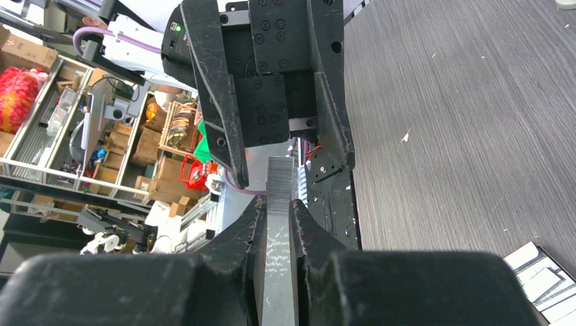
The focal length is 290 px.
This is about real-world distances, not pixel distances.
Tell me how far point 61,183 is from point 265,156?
10.934 ft

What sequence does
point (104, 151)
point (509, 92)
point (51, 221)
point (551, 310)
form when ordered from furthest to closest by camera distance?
point (51, 221) → point (104, 151) → point (509, 92) → point (551, 310)

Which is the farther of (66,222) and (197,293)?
(66,222)

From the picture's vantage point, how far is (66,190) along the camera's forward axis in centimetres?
311.3

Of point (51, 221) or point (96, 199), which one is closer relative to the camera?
point (96, 199)

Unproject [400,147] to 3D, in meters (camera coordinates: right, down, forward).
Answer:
(0.160, -0.026, 0.406)

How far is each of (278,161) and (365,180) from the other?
32.8 cm

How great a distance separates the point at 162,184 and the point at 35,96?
1601 millimetres

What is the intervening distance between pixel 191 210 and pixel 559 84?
0.940 metres

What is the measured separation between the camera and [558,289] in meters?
0.230

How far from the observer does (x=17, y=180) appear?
298.6 cm

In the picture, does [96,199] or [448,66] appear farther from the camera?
[96,199]

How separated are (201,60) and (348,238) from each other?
0.343 metres

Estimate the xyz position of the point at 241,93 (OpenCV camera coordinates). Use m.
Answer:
(-0.029, -0.049, 0.198)

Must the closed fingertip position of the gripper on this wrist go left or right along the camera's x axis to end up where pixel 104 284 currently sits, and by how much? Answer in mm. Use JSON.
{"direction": "left", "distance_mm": 17}

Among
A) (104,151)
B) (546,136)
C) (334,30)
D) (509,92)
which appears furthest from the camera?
(104,151)

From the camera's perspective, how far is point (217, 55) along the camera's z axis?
168 mm

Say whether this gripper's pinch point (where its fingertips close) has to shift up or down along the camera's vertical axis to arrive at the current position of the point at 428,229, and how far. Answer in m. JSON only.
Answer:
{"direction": "down", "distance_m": 0.056}

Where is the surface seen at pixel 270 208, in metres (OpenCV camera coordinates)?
(-0.007, 0.020, 0.143)

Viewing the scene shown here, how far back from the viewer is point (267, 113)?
0.203m

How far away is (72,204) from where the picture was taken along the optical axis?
3.556 m

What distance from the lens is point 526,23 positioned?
0.317 m

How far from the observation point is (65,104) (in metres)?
3.141

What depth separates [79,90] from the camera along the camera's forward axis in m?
3.260

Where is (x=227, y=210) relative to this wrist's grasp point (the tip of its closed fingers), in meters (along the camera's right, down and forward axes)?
(-0.154, 0.104, 0.659)

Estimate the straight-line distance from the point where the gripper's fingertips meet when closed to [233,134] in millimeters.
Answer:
41

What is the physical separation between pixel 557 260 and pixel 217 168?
2.700 feet
